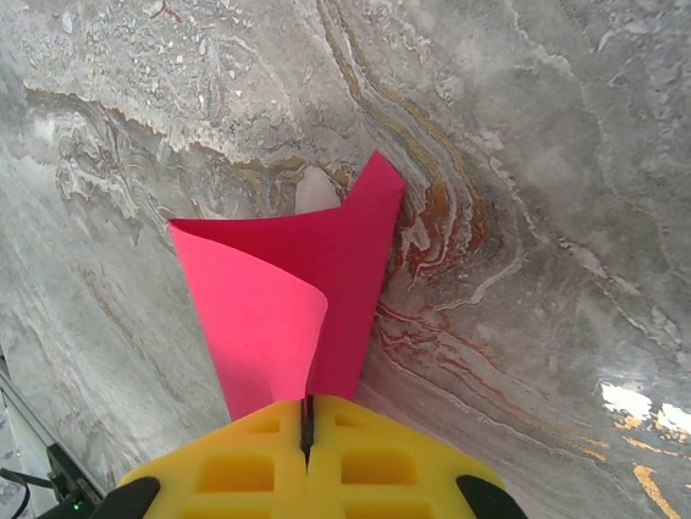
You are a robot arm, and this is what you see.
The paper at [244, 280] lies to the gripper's left.
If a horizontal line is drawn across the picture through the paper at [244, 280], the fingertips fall below it.
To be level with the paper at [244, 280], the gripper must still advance 3.1 cm.
